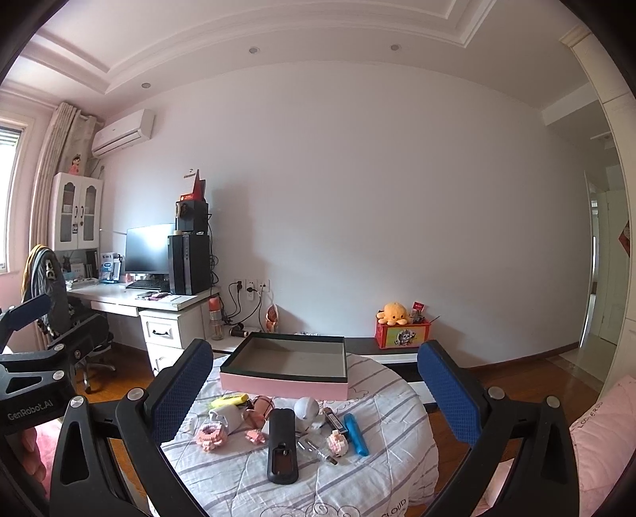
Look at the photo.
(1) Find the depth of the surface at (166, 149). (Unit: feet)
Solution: About 5.3 feet.
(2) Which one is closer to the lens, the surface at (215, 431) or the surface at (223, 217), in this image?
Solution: That's the surface at (215, 431).
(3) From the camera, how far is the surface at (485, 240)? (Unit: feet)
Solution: Looks like 5.0 feet.
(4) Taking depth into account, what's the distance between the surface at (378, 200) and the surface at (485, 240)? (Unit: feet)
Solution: Somewhere around 3.0 feet.
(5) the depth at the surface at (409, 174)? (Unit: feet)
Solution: The depth is 5.0 feet.
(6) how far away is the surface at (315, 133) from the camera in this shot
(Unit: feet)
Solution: I'd say 5.1 feet.
